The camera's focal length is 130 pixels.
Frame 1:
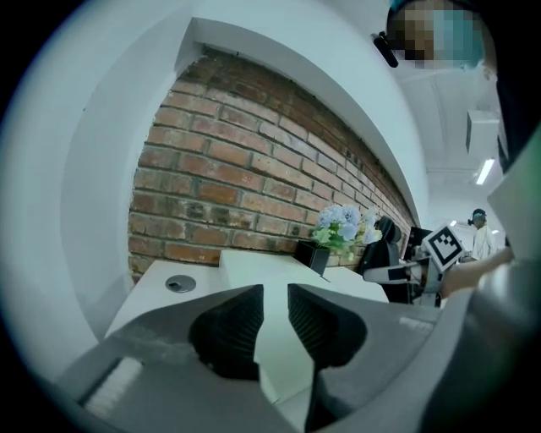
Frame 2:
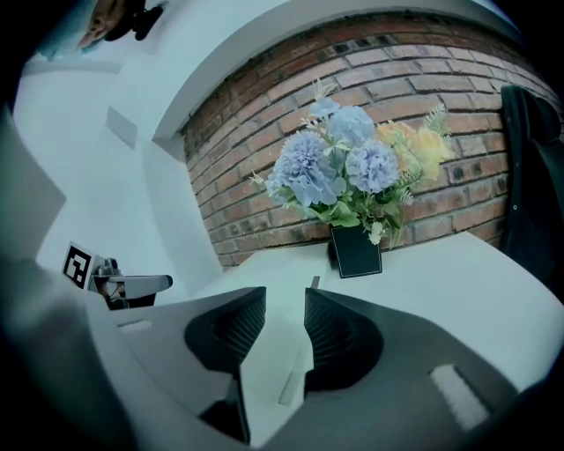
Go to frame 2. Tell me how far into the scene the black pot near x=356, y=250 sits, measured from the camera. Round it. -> ~23 centimeters
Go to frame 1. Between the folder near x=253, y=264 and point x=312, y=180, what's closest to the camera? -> The folder near x=253, y=264
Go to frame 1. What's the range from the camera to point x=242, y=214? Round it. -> ~35 centimeters
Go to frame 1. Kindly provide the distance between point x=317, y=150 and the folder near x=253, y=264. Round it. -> ~45 centimeters
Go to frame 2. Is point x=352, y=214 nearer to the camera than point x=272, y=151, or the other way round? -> Point x=352, y=214
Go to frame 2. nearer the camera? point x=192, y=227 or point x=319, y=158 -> Point x=319, y=158
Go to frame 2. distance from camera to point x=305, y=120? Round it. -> ~28 centimeters
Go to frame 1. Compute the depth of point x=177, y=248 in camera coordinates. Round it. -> ~29 centimeters
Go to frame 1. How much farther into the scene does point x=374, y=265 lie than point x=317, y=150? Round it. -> ~17 centimeters
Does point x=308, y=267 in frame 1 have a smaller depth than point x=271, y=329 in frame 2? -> No
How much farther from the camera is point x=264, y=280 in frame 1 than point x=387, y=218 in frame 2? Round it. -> 8 centimeters
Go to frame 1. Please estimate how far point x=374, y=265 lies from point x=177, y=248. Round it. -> ~93 centimeters
